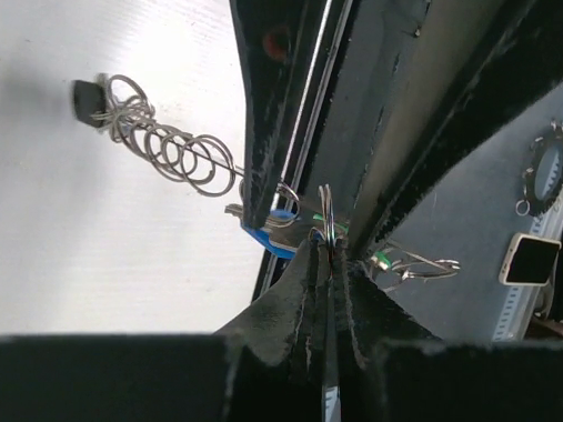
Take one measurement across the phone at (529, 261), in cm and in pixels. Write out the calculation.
Physical span ≈ 7.8 cm
Edges: (522, 284), (538, 237)
Apparent span = √((538 − 522)² + (284 − 237)²) = 50 px
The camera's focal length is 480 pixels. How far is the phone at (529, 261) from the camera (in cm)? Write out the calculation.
Distance = focal length × physical span / apparent span = 480 × 7.8 / 50 = 74.9 cm
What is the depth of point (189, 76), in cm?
32.6
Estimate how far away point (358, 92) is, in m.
0.430
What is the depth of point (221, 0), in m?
0.325
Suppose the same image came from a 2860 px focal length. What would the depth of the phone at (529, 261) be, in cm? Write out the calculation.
Distance = focal length × physical span / apparent span = 2860 × 7.8 / 50 = 446.2 cm
